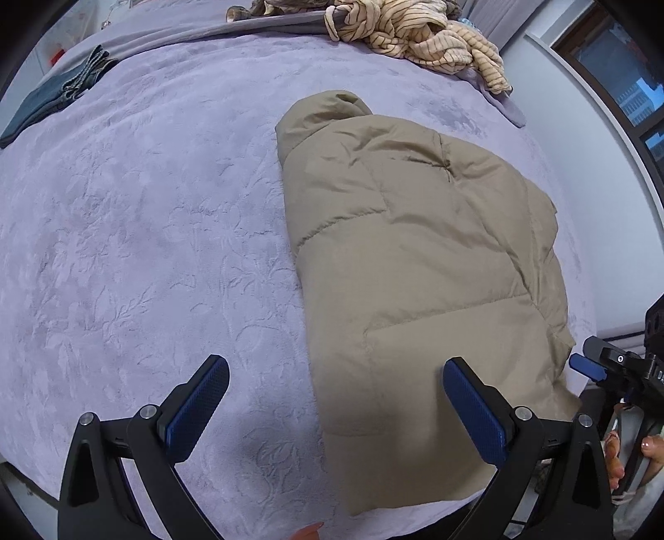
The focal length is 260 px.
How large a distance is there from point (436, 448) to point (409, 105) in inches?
19.39

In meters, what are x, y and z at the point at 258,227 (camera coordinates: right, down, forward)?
(-0.076, -0.056, 0.246)

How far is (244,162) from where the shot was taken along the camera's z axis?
263 millimetres

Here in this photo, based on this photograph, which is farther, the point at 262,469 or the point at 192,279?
the point at 192,279

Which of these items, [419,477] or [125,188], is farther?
[125,188]

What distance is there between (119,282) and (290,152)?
217mm

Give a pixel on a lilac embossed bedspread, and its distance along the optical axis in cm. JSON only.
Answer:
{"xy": [145, 232], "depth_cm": 21.5}

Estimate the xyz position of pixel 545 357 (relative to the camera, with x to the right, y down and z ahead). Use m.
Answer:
(0.147, 0.051, 0.129)

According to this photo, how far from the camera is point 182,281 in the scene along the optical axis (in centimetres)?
21.4

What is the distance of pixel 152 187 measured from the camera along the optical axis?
0.228m

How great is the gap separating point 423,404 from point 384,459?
3.5cm

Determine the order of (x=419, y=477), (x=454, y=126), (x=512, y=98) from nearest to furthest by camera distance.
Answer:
(x=419, y=477) < (x=454, y=126) < (x=512, y=98)

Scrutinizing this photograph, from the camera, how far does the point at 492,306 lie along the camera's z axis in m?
0.136

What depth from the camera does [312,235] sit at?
0.172 meters

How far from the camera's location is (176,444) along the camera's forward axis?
5.6 cm

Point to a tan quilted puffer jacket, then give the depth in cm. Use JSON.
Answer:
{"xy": [419, 266], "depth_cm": 14.2}

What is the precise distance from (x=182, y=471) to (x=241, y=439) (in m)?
0.070

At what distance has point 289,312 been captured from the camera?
22.7 centimetres

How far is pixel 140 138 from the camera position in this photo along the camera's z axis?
23.7cm
